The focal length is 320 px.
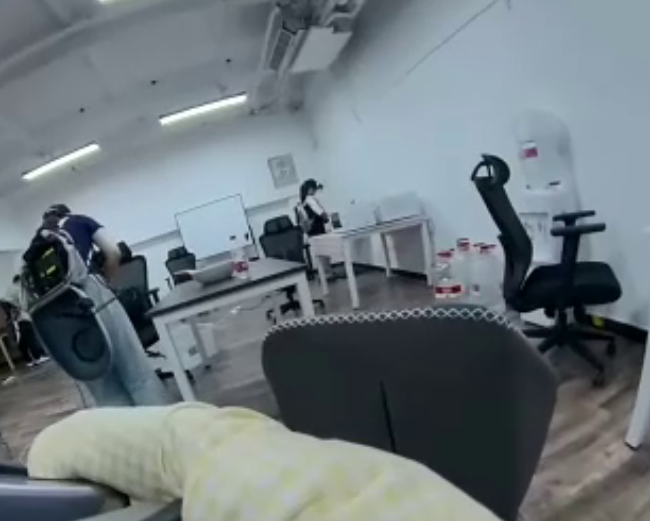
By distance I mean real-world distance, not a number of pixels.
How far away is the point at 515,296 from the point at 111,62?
4.30 meters

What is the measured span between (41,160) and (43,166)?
0.84m

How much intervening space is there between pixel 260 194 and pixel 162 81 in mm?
2259

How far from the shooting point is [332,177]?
5382 mm

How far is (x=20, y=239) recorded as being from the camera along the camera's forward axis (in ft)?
13.02

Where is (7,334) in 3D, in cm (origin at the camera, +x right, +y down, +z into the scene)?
(-498.7, 90.3, 343.1)

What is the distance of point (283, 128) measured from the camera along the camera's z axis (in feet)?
17.99

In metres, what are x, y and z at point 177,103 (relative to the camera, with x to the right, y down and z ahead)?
(-2.004, -2.435, 4.412)

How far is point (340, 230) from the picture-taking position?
331.4 centimetres

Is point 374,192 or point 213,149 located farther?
point 213,149

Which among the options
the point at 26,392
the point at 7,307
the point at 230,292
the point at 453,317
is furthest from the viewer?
the point at 7,307

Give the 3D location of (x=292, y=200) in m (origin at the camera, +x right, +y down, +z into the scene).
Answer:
(-0.529, -1.011, 5.591)

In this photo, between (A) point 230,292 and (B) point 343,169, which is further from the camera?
(B) point 343,169

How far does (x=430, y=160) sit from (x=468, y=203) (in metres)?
0.60

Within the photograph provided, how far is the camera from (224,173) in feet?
16.91

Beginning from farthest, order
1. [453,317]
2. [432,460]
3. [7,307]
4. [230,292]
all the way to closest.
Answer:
[7,307], [230,292], [432,460], [453,317]

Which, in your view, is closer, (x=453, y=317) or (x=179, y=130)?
(x=453, y=317)

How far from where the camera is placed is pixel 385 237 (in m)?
4.30

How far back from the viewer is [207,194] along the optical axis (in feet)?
16.64

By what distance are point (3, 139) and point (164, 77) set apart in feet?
7.58

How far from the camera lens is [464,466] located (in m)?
0.36

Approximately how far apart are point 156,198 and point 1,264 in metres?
2.90

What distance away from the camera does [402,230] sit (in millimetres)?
3959
